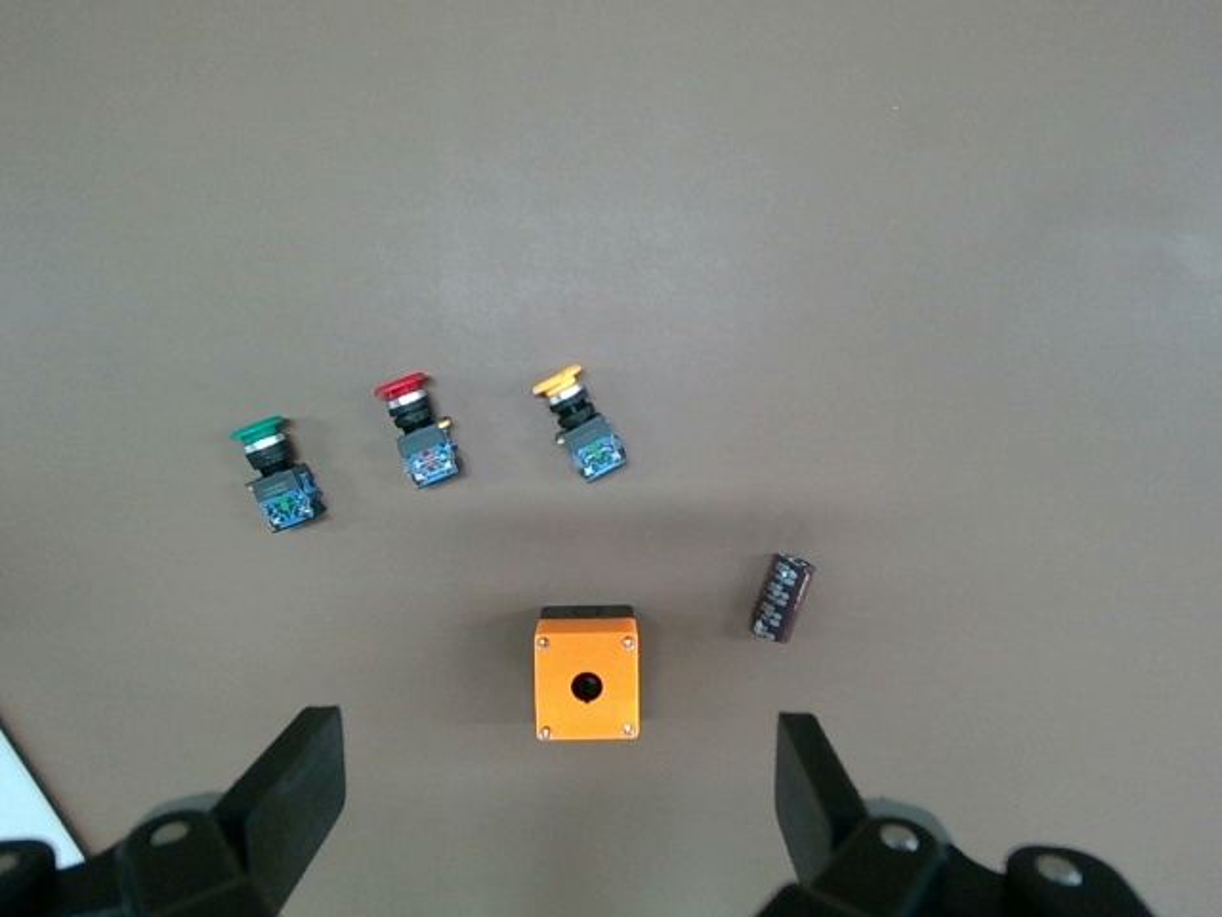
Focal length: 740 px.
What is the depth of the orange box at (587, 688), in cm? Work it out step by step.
Real span ≈ 9.3 cm
Opposite edges: (587, 606), (587, 738)
Span in the image = 738 - 606 = 132 px
Distance from the camera = focal length · real span / span in the image = 740 · 9.3 / 132 = 52.1 cm
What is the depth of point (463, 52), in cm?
52.1
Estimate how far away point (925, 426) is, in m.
0.56
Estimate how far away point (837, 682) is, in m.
0.58
